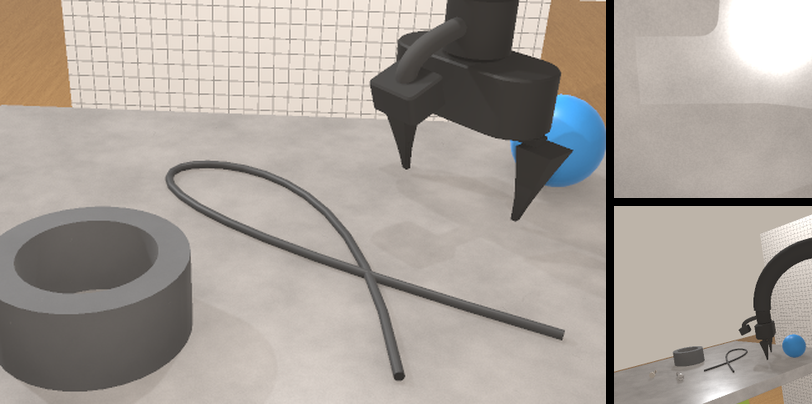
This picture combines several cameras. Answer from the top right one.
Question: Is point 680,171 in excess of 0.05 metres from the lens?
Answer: Yes.

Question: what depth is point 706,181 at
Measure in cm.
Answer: 10 centimetres.

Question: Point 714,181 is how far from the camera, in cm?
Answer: 10 centimetres.

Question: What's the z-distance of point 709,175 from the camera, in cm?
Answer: 10 centimetres.

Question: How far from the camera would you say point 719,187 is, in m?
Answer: 0.11 metres.

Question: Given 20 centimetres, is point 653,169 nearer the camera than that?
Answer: Yes.

